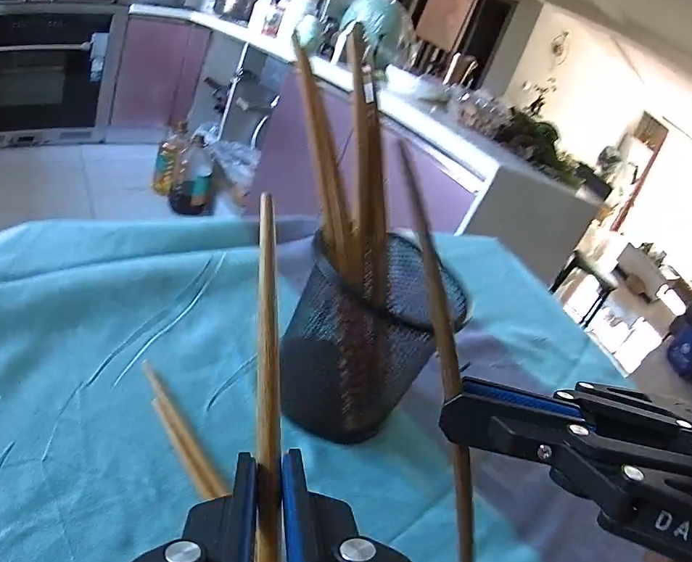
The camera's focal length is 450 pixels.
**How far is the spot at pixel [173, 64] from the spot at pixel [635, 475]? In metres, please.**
~2.416 m.

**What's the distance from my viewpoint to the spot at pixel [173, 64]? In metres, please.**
~1.992 m.

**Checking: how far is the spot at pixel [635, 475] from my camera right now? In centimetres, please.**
~10.5 cm.

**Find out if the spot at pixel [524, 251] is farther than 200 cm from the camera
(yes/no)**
No.

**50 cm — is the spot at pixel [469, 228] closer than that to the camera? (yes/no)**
No.

